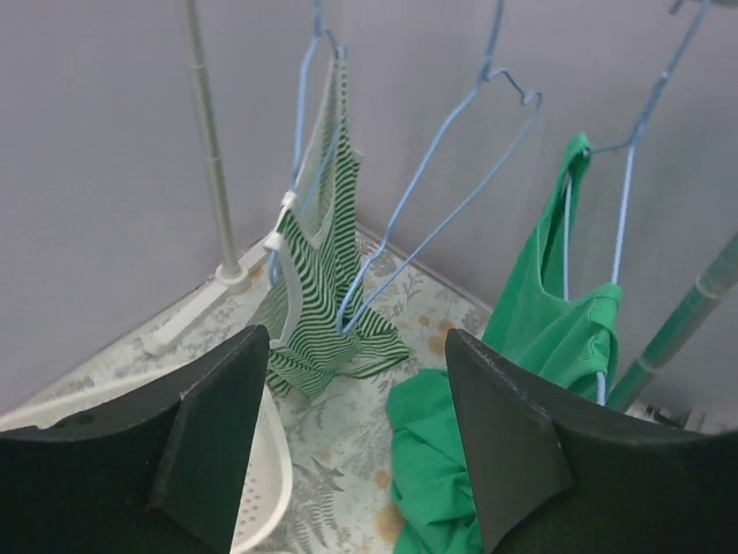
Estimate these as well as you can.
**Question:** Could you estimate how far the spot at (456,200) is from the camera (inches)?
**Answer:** 30 inches

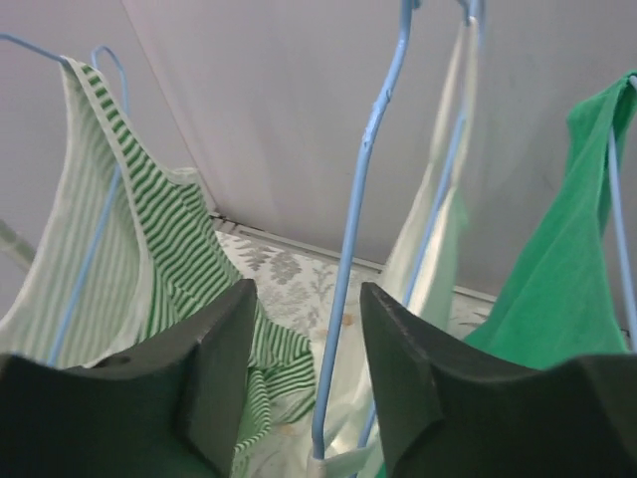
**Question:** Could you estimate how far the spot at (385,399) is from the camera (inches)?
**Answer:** 4 inches

